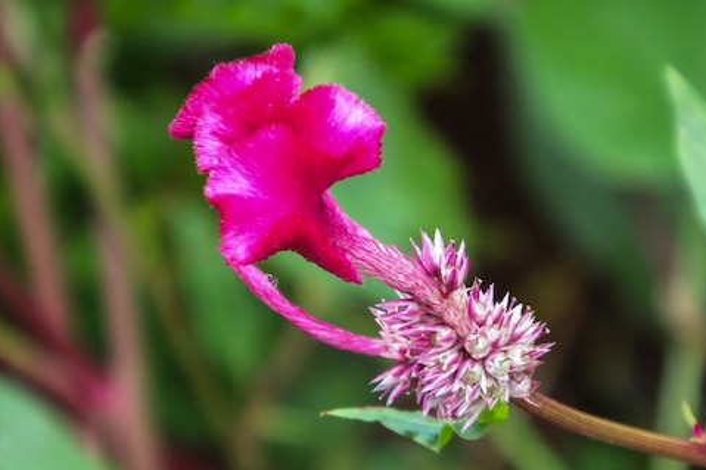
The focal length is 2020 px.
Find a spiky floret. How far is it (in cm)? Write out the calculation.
Location: (457, 342)
Edge pixels: (414, 243), (507, 401)
Span in the image = sqrt((507 - 414)**2 + (401 - 243)**2) = 183 px
Physical span ~ 2.2 cm
Depth = focal length * physical span / span in the image = 2020 * 2.2 / 183 = 24.3 cm
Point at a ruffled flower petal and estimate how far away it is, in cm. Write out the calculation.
Location: (279, 156)
Edge pixels: (238, 62), (347, 280)
Span in the image = sqrt((347 - 238)**2 + (280 - 62)**2) = 244 px
Physical span ~ 2.9 cm
Depth = focal length * physical span / span in the image = 2020 * 2.9 / 244 = 24.0 cm
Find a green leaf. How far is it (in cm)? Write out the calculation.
Location: (423, 425)
Edge pixels: (322, 414), (503, 422)
Span in the image = sqrt((503 - 322)**2 + (422 - 414)**2) = 181 px
Physical span ~ 2.3 cm
Depth = focal length * physical span / span in the image = 2020 * 2.3 / 181 = 25.7 cm
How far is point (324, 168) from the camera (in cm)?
23.8
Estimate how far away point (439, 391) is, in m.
0.24
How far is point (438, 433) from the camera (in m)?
0.25
